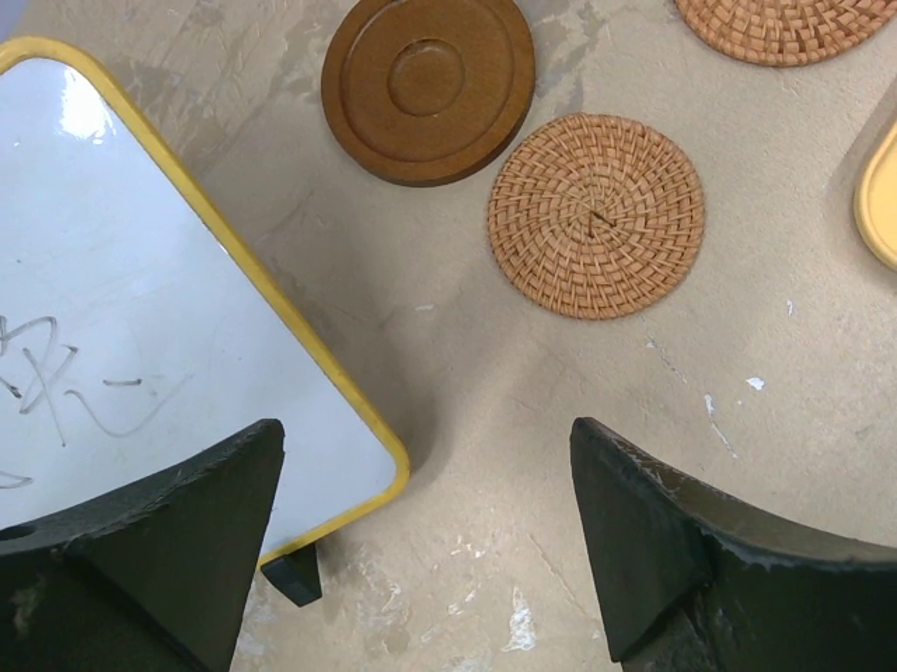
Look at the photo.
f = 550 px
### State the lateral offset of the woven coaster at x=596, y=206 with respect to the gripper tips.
7.5 centimeters to the right

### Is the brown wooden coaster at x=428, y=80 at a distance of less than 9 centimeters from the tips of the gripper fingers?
no

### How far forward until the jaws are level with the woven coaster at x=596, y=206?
13.7 centimeters

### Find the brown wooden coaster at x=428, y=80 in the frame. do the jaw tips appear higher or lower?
lower

